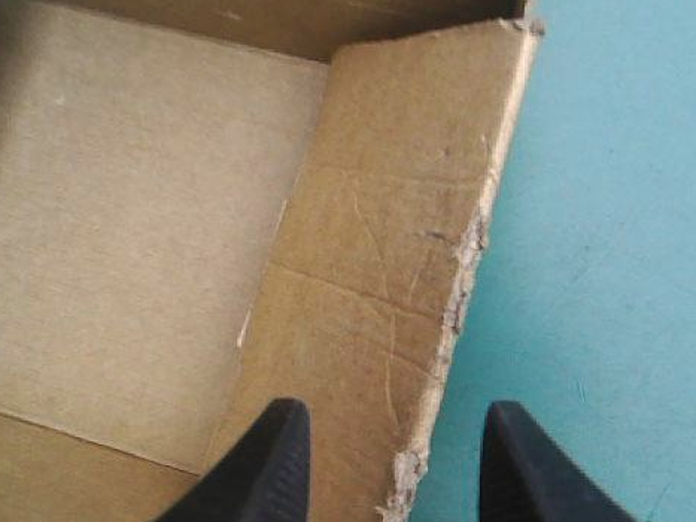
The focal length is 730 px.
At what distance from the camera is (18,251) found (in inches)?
11.20

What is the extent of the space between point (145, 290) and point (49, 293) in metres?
0.04

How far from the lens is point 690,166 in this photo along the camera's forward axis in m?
0.28

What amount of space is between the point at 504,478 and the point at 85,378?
216 mm

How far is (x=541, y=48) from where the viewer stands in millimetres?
291

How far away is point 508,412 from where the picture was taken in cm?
11.2

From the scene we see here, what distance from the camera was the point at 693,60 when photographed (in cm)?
28.1

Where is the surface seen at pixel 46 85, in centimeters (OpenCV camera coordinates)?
(-11.3, -6.6, 28.6)

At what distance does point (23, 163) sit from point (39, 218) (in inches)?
0.86

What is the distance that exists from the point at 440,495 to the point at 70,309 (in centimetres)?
15.8

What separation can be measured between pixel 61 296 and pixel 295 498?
0.20 meters

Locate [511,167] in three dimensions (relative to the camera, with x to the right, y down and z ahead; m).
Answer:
(0.065, -0.037, 0.290)

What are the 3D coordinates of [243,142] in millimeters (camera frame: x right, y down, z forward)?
(-39, -45, 280)

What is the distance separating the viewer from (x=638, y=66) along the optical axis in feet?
0.93

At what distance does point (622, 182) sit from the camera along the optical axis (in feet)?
0.93

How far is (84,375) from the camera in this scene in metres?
0.28

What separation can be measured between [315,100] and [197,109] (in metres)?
0.04

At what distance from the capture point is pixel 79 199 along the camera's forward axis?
0.932 ft
